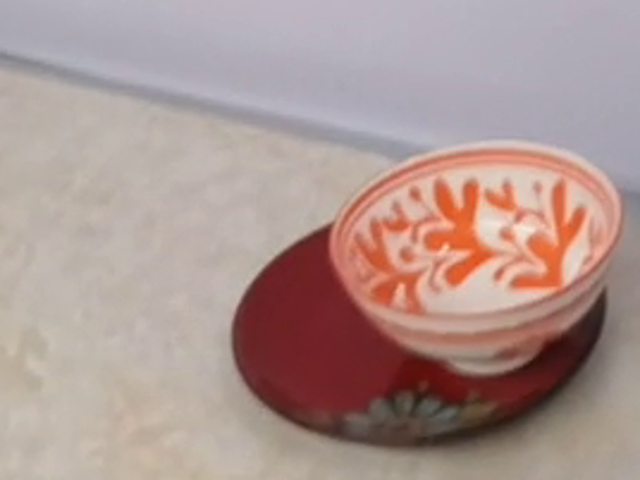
Of point (68,309) and point (268,99), which has the smaller depth?
Answer:
point (68,309)
Of point (297,156) and point (619,22), which has the smaller depth?
Answer:
point (619,22)
please estimate depth for point (423,22)
(in centimeters) Leave out the unit.
Answer:
63.4
